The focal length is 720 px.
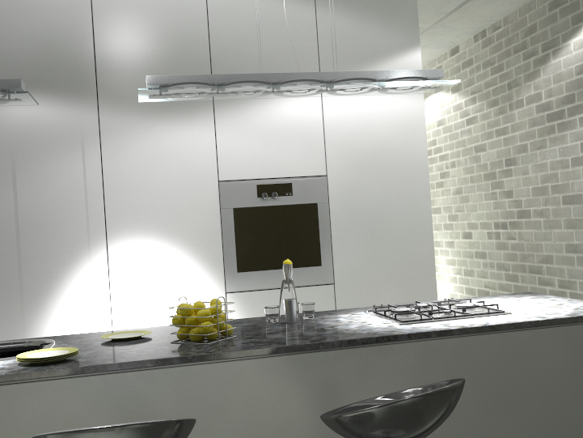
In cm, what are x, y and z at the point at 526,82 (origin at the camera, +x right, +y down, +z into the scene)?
(183, -106, 556)

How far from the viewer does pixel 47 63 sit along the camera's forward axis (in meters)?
4.30

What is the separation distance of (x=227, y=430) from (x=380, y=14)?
3.12 m

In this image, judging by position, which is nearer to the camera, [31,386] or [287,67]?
[31,386]

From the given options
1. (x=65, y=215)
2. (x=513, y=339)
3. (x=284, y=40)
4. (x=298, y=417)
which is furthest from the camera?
(x=284, y=40)

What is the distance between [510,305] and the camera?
10.8 ft

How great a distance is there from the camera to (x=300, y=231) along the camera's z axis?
15.0 ft

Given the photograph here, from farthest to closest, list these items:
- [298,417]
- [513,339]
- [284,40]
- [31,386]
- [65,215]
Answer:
[284,40], [65,215], [513,339], [298,417], [31,386]

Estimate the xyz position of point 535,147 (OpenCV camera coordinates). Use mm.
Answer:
(1877, -547, 5499)

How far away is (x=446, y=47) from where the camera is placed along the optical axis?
6.80 meters

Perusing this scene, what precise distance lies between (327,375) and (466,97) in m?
4.56

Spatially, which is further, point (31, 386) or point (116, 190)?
point (116, 190)

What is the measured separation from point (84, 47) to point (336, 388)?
2765 millimetres

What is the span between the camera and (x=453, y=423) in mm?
2743

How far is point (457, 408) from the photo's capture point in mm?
2748

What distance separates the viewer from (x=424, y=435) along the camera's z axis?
6.90 feet

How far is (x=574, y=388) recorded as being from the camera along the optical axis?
112 inches

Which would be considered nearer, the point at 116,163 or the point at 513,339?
the point at 513,339

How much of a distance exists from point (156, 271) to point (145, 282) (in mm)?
89

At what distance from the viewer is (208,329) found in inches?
110

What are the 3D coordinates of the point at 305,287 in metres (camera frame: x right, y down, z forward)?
(0.09, 0.44, 4.58)

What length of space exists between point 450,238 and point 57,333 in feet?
13.7

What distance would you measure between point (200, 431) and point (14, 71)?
2706mm
